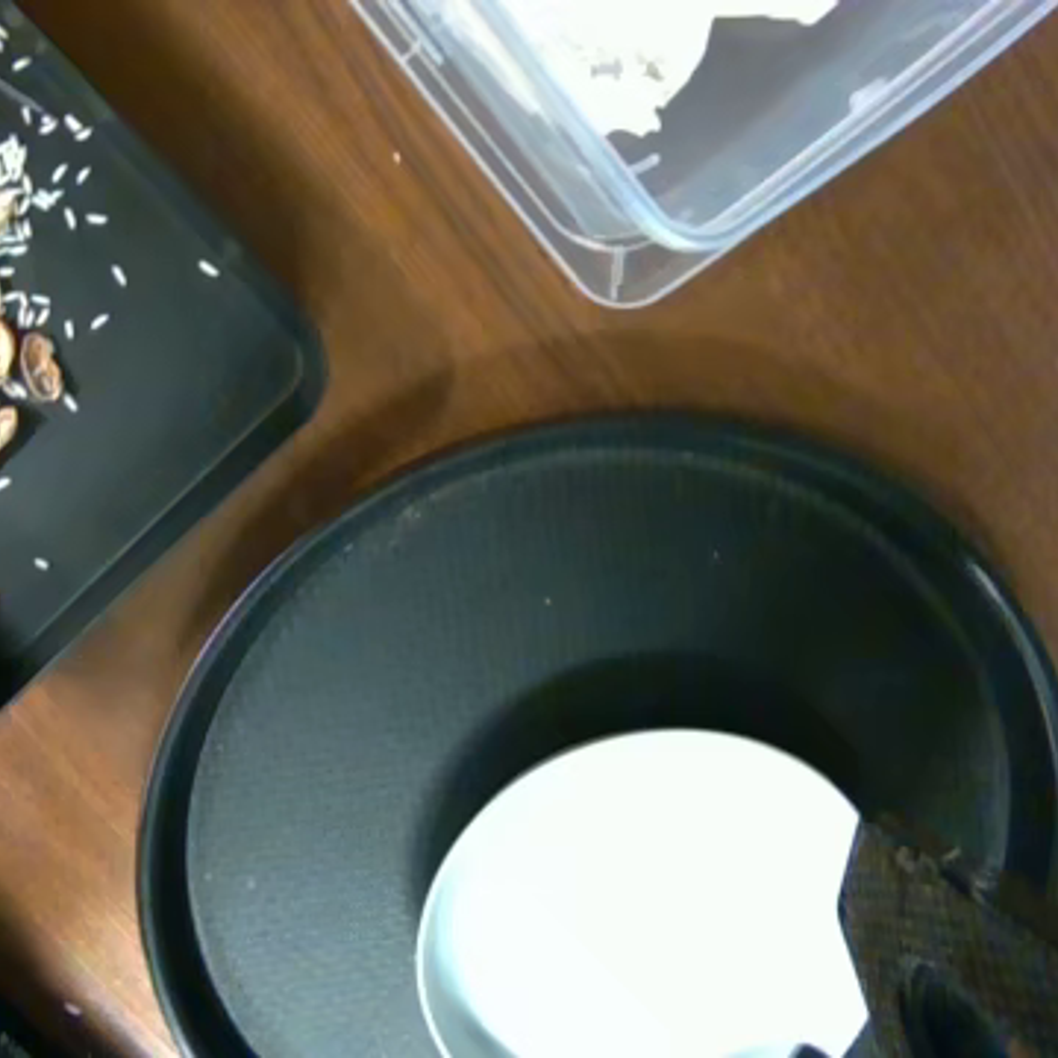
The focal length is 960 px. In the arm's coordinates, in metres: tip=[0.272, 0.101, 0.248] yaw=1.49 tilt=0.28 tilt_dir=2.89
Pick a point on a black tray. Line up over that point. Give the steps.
Black tray: pixel (653, 571)
Where the gripper would land: (353, 499)
Offset right in the image ≈ 0.113 m
Offset up in the image ≈ -0.029 m
Image right, in the arm's axes = (cos(yaw), sin(yaw)) = (cos(1.49), sin(1.49)) = (0.081, 0.997)
Image up, in the arm's axes = (-sin(yaw), cos(yaw)) = (-0.997, 0.081)
Move = offset right · image right + offset up · image up = 0.113 · (0.081, 0.997) + (-0.029) · (-0.997, 0.081) = (0.038, 0.110) m
New position = tip + move = (0.272, 0.101) + (0.038, 0.110) = (0.310, 0.211) m
Length of the move = √(0.038² + 0.110²) = 0.116 m
Lined up already (within 0.02 m)? 0.116 ≥ 0.02, so no
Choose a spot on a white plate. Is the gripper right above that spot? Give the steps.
White plate: pixel (633, 936)
Where the gripper would land: (353, 499)
Offset right in the image ≈ 0.114 m
Offset up in the image ≈ -0.179 m
Image right, in the arm's axes = (cos(yaw), sin(yaw)) = (cos(1.49), sin(1.49)) = (0.081, 0.997)
Image up, in the arm's axes = (-sin(yaw), cos(yaw)) = (-0.997, 0.081)
Move = offset right · image right + offset up · image up = 0.114 · (0.081, 0.997) + (-0.179) · (-0.997, 0.081) = (0.188, 0.099) m
New position = tip + move = (0.272, 0.101) + (0.188, 0.099) = (0.460, 0.200) m
Length of the move = √(0.188² + 0.099²) = 0.212 m
Lined up (within 0.02 m)? 0.212 ≥ 0.02, so no
